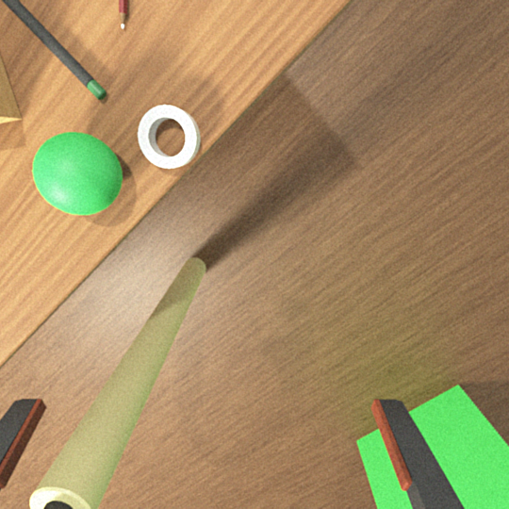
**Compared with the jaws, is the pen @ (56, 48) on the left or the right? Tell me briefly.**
Left!

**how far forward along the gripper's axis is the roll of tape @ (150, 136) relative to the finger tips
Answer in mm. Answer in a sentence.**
It's 218 mm.

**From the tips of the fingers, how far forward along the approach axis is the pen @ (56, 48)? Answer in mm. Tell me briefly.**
About 244 mm along the axis.

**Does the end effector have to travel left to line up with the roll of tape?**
yes

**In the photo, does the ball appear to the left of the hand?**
yes

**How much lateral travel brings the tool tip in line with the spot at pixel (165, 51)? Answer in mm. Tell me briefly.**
48 mm to the left, more or less.

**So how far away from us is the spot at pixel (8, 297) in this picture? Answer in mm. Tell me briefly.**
About 352 mm from the camera.

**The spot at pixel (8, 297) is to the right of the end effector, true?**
no

